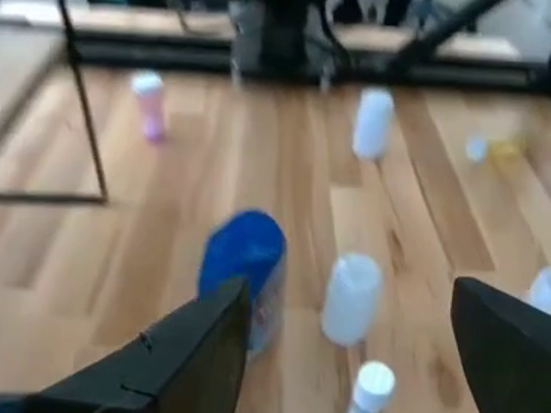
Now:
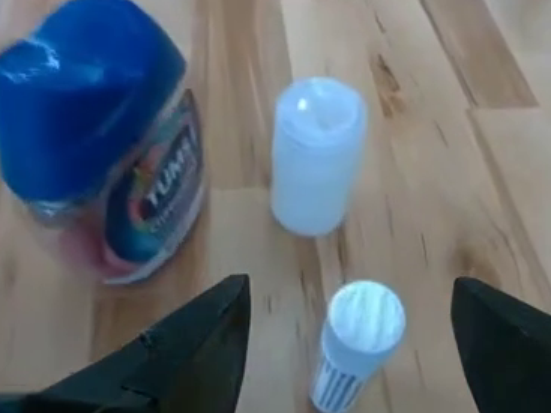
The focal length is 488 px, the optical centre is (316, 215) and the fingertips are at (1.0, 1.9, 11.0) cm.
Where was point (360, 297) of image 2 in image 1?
[375, 371]
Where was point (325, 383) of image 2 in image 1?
out of view
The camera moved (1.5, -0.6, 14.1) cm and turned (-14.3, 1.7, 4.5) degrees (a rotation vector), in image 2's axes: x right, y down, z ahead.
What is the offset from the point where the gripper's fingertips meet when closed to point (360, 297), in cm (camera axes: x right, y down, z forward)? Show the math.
Match in image 1: (375, 371)
Lens distortion: small
Corrected for the turn = (375, 371) rotated by (14.3, -1.7, -4.5) degrees = (365, 240)
Disparity in y = 240 - 297 = -57 px
Pixels from centre = 240 - 215 = 25 px
Depth = (focal length * move down - pixels from centre * move ahead) / disparity = (488 * (-0.6) - 25 * 14.1) / (-57) = (-292.8 - 352.5) / (-57) = -645.3 / (-57) = 11.3 cm
Right of the camera = (x - centre x) * depth / focal length = (360 - 316) * 11.3 / 488 = 1.0 cm
Down from the camera = (y - centre y) * depth / focal length = (297 - 215) * 11.3 / 488 = 1.9 cm
Offset = (right, down, depth) - fingertips = (1.0, 1.9, 11.3) - (1.0, 1.9, 11.0) = (0.0, 0.0, 0.3) cm
Between the fingers? yes
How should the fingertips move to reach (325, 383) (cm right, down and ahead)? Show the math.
Match in image 1: out of view, so can't triangulate
Depth: about 14.3 cm
Right of the camera = (x - centre x) * depth / focal length = (325 - 316) * 14.3 / 488 = 0.3 cm
Down from the camera = (y - centre y) * depth / focal length = (383 - 215) * 14.3 / 488 = 4.9 cm
Offset = (right, down, depth) - fingertips = (0.3, 4.9, 14.3) - (1.0, 1.9, 11.0) = (-0.7, 3.0, 3.3) cm
Between the fingers? no
